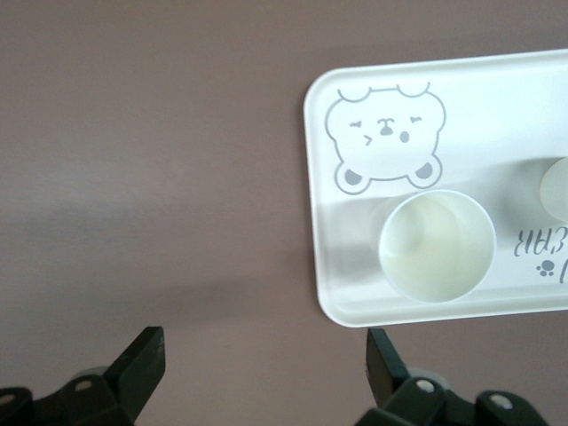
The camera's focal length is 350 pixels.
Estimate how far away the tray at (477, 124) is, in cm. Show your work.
Real span ~ 22.2 cm
Opposite edges: (434, 61), (453, 318)
Span in the image = sqrt((453 - 434)**2 + (318 - 61)**2) = 258 px
Distance from the camera = focal length * real span / span in the image = 350 * 22.2 / 258 = 30.1 cm
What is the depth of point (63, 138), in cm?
29.9
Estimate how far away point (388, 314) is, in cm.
30.8
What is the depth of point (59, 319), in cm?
31.9
